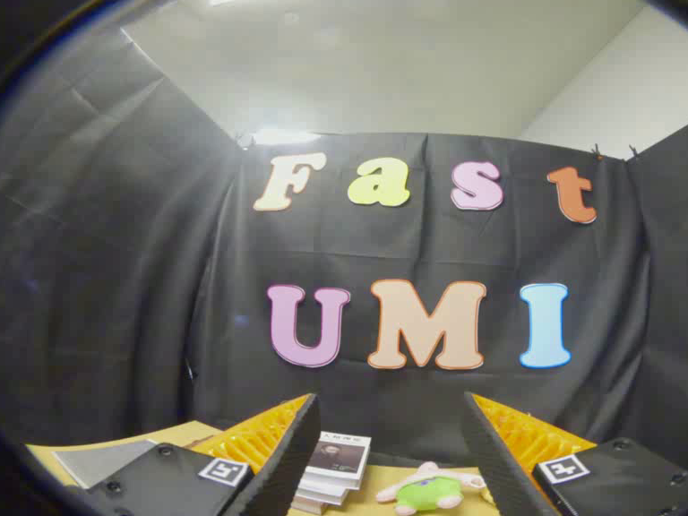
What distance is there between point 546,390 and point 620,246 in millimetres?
621

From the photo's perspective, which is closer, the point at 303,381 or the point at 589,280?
the point at 589,280

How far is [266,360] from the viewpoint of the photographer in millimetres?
995

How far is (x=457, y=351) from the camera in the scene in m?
0.804

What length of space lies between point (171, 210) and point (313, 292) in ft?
2.247

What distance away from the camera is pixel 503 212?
900mm

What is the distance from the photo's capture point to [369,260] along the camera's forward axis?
100.5 centimetres

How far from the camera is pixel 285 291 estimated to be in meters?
1.082

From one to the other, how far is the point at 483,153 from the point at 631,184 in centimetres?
62.6

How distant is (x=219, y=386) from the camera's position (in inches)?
38.72

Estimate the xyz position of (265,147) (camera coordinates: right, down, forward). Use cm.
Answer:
(-43.1, -66.3, 141.1)

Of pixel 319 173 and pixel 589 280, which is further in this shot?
pixel 319 173

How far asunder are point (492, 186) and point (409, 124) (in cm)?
100.4

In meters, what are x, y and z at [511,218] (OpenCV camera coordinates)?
(0.561, -0.170, 0.882)

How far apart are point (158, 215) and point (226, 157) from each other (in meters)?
0.549

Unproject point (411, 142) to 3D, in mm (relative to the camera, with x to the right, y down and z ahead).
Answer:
(259, -559, 1124)

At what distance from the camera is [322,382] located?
36.19 inches

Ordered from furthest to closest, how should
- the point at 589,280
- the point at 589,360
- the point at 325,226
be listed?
the point at 325,226 > the point at 589,280 > the point at 589,360

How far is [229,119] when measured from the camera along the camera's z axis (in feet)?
5.415

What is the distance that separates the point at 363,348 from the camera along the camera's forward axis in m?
0.912

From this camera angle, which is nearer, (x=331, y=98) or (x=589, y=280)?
(x=589, y=280)

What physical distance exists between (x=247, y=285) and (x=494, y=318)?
91.3cm

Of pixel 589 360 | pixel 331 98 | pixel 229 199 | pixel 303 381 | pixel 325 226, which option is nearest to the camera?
pixel 589 360
